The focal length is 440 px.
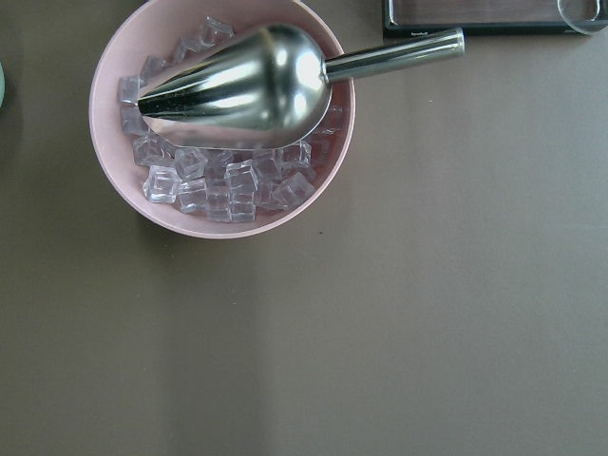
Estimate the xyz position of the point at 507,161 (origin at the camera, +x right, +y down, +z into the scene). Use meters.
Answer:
(0.195, -0.062, 0.422)

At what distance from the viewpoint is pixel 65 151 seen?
1.408 feet

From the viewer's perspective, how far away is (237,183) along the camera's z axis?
1.218 feet

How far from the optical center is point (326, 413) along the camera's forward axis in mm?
409

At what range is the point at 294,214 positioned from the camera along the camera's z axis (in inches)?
12.94

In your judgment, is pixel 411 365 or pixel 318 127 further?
pixel 411 365

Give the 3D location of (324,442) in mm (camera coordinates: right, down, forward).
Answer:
(18, 200, 407)

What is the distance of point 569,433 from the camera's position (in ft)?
1.32

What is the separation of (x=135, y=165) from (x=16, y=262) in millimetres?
171

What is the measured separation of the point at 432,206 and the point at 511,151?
0.09m

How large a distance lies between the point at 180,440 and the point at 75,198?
0.25m

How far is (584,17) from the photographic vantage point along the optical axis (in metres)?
0.42

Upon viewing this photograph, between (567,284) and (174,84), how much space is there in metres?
0.39

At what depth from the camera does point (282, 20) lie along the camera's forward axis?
1.166ft

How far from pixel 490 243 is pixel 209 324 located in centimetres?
27.7

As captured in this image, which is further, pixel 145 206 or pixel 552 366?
pixel 552 366

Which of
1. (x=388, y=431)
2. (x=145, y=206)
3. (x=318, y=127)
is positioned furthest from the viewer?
(x=388, y=431)

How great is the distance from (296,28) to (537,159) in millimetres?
263

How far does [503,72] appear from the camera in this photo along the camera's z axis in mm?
429

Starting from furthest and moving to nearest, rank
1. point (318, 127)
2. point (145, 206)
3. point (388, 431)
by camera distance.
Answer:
point (388, 431)
point (318, 127)
point (145, 206)

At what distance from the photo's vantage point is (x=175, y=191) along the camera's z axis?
36.7 centimetres

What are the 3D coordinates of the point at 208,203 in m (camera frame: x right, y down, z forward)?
(-0.083, -0.020, 0.376)
